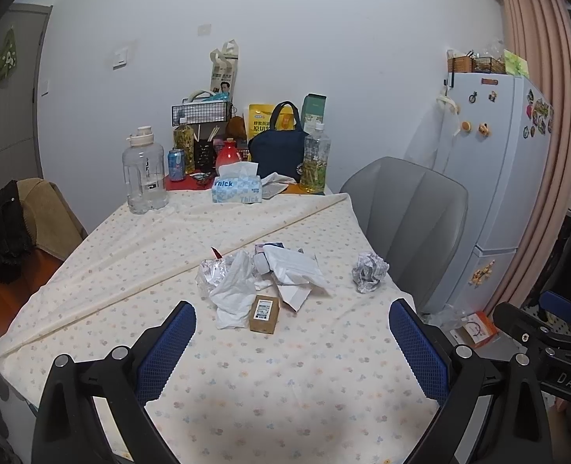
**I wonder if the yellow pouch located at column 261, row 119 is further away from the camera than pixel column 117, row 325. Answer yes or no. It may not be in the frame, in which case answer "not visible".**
yes

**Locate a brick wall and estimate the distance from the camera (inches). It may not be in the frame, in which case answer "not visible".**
not visible

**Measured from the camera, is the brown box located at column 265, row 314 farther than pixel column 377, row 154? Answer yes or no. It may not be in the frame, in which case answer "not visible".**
no

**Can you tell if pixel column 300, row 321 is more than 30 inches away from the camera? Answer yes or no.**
no

